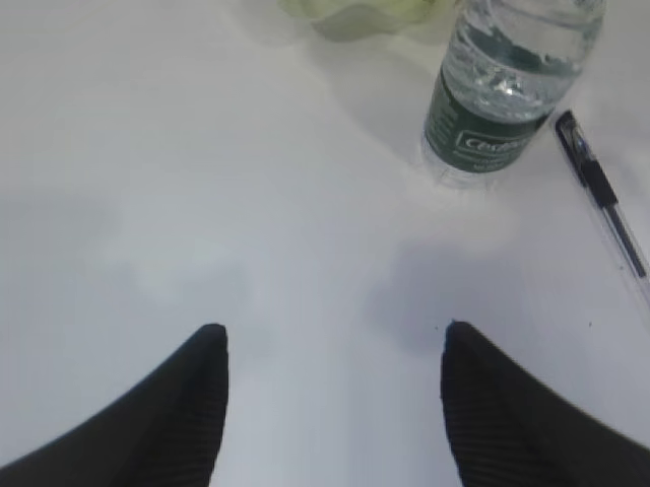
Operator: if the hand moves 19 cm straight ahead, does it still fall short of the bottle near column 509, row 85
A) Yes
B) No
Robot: B
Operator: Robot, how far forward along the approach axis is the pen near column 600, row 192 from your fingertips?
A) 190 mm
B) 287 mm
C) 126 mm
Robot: A
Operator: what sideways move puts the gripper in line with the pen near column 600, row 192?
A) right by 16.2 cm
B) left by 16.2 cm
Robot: A
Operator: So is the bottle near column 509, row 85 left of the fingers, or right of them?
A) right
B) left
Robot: A
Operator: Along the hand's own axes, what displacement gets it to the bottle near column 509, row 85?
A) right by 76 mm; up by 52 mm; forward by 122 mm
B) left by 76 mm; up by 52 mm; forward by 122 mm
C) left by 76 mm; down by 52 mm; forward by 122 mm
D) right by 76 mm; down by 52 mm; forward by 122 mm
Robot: A
